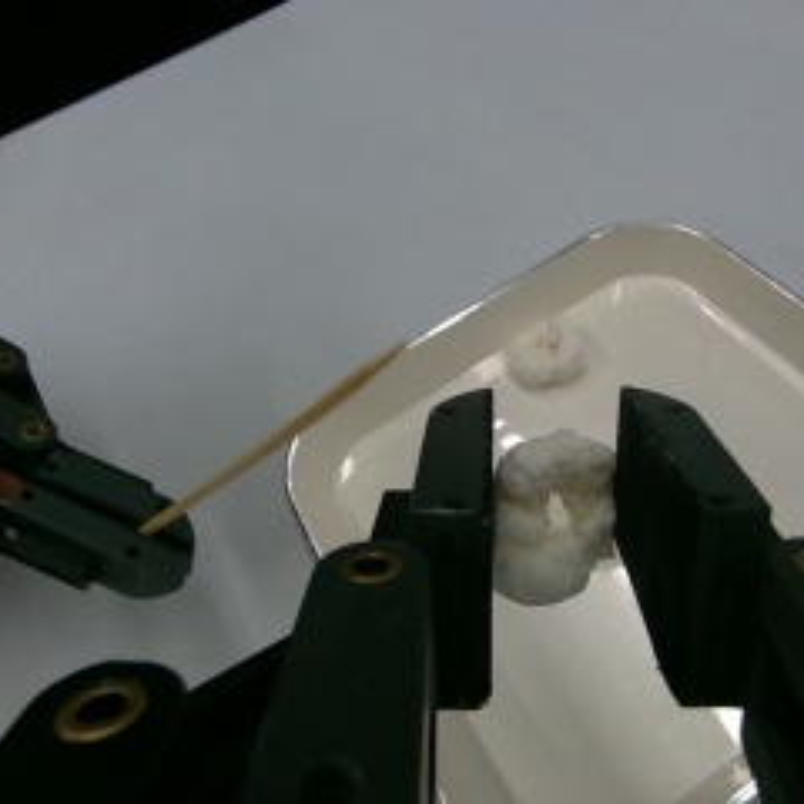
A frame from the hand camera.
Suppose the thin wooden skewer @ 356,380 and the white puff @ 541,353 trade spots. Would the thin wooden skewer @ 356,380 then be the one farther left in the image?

no

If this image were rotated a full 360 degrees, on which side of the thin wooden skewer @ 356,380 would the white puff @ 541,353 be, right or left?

right

